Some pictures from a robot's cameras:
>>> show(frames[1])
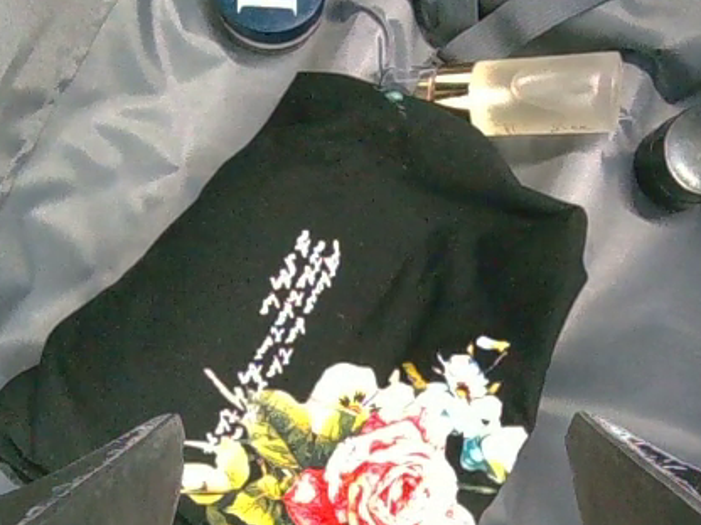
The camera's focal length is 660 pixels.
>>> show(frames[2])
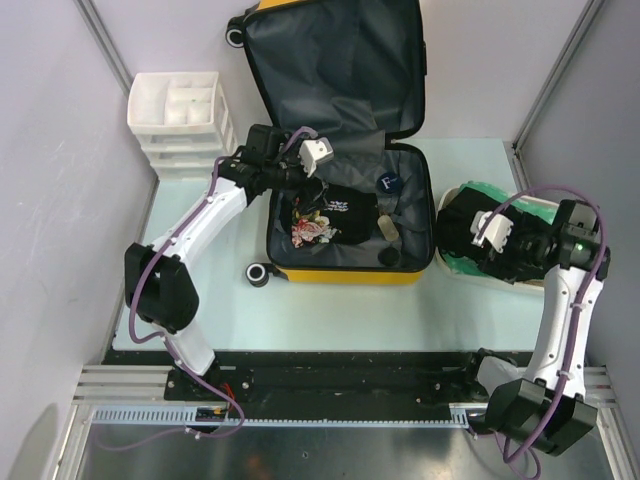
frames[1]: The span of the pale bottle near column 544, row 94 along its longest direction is 9.1cm.
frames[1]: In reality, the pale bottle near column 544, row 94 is 3.7cm wide.
